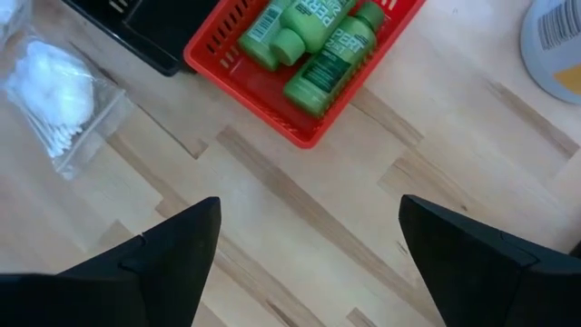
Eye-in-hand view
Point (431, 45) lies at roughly 250 mm from the camera.
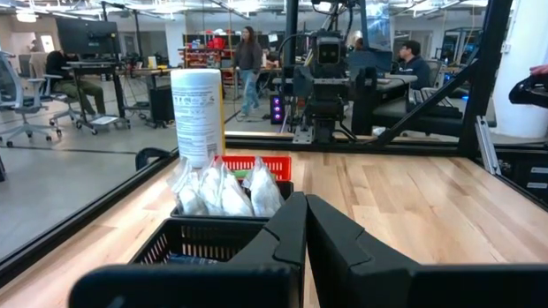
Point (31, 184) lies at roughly 2187 mm from the camera.
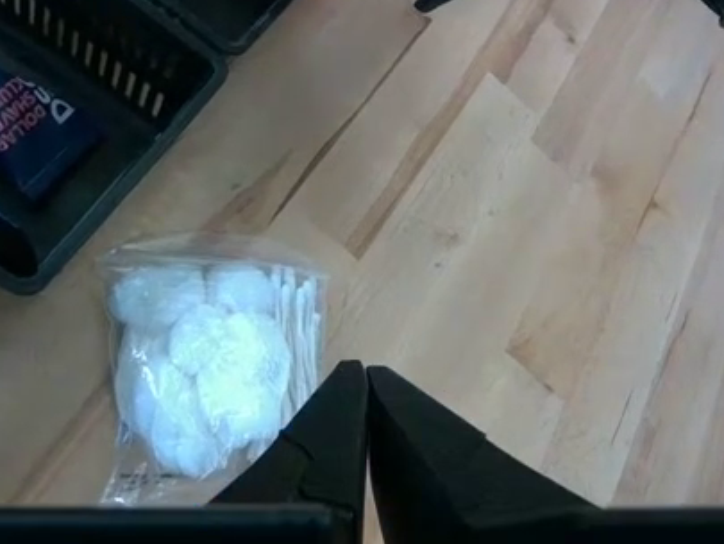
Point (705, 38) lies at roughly 459 mm from the camera.
